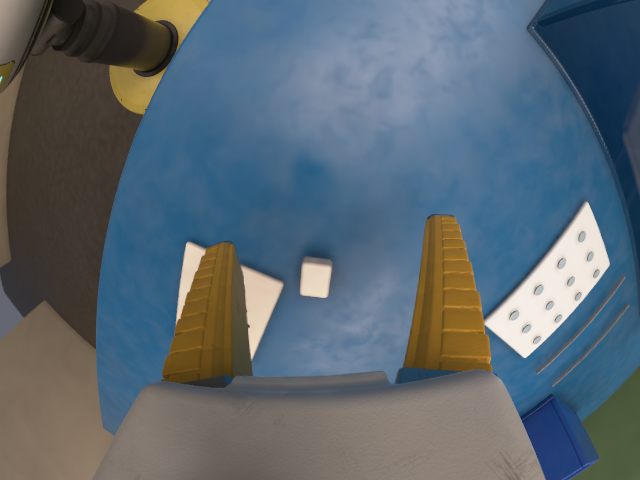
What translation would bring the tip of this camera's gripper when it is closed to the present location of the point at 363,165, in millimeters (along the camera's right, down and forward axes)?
(33, -73, 66)

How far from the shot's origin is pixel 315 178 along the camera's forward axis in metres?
0.241

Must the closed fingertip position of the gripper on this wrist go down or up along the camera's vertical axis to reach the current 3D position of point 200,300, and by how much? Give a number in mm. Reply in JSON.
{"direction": "down", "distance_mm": 21}

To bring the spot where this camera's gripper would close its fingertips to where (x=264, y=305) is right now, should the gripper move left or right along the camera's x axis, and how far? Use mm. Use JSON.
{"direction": "left", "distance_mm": 70}

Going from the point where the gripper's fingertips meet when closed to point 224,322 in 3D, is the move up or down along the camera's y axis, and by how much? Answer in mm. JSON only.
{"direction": "down", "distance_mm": 26}

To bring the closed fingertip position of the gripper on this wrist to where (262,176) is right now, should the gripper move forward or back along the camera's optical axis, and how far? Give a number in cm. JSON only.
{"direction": "forward", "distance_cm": 7.5}

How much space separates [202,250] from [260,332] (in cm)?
12.4

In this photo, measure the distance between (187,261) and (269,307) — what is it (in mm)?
109

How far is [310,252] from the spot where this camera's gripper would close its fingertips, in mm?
105

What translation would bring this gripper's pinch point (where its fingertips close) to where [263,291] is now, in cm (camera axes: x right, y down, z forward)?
(-6.9, 5.2, 11.7)

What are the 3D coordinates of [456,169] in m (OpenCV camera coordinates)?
(0.132, -0.068, 0.228)

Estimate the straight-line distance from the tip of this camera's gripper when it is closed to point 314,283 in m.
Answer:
0.105

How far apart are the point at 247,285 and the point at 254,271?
0.065 ft

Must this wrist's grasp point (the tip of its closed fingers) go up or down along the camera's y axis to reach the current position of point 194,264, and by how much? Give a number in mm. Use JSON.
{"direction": "down", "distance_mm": 23}

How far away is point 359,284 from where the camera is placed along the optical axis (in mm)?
284

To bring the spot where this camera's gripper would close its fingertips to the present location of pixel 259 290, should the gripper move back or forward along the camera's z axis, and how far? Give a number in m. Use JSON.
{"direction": "forward", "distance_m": 0.117}

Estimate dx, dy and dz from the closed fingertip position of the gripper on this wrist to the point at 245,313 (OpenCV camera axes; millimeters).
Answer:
(-45, 34, -37)

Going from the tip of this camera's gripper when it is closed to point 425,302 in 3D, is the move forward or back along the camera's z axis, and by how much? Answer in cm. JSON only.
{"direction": "back", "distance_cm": 8.6}

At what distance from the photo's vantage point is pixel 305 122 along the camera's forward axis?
22.1cm

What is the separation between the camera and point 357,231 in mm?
260
